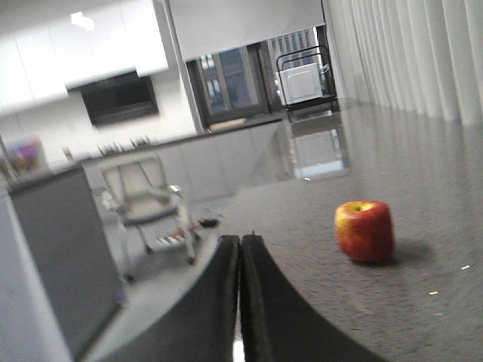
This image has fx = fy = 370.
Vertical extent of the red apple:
2.5 inches
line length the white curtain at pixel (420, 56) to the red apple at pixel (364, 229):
46.2 inches
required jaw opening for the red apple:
2.5 inches
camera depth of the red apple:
16.2 inches
